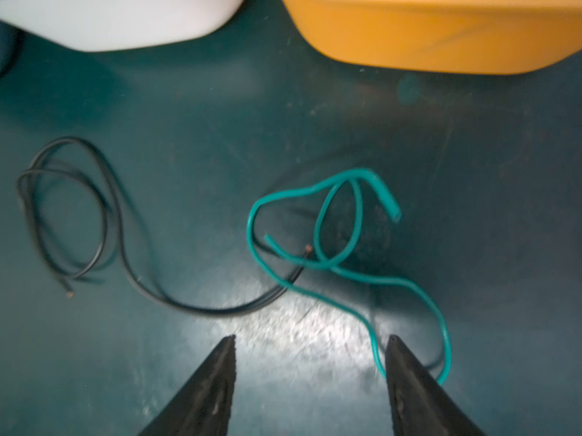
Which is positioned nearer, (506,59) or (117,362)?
(506,59)

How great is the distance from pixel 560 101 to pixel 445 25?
8.4cm

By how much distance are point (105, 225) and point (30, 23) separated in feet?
0.34

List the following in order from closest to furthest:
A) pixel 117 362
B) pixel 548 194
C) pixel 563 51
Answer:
pixel 563 51 < pixel 548 194 < pixel 117 362

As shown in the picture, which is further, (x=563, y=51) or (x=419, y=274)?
(x=419, y=274)

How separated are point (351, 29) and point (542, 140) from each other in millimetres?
103

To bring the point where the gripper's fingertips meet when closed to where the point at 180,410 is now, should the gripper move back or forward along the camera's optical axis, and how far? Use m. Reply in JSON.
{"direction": "back", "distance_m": 0.032}

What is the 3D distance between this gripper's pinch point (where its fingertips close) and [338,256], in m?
0.05

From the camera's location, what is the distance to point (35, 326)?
0.20 metres

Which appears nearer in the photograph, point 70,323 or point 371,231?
point 371,231

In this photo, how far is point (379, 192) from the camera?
12.8cm

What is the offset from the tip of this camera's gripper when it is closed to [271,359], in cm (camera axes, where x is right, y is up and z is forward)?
(-1.8, -3.2, 5.6)

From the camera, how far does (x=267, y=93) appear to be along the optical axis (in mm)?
140

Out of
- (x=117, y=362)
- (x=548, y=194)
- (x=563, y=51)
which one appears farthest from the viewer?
(x=117, y=362)

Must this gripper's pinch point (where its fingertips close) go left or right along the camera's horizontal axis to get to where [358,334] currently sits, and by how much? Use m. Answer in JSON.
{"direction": "right", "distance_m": 0.031}

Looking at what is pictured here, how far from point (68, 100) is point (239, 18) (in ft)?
0.43

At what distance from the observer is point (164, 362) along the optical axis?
173 mm

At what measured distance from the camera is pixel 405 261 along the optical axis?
0.13 metres

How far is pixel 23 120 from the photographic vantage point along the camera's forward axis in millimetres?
189

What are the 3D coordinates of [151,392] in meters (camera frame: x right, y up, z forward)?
(-0.093, -0.110, 0.177)

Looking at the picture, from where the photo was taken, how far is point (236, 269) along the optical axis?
6.04 inches

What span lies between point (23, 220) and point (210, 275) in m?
0.15

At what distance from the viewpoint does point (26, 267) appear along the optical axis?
19.9cm

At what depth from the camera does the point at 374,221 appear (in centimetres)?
12.9

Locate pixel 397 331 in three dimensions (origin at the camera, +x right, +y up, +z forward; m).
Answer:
(0.058, -0.057, 0.130)

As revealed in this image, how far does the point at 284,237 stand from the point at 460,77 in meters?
0.12

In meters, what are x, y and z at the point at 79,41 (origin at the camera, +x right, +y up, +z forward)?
(-0.113, 0.089, 0.140)
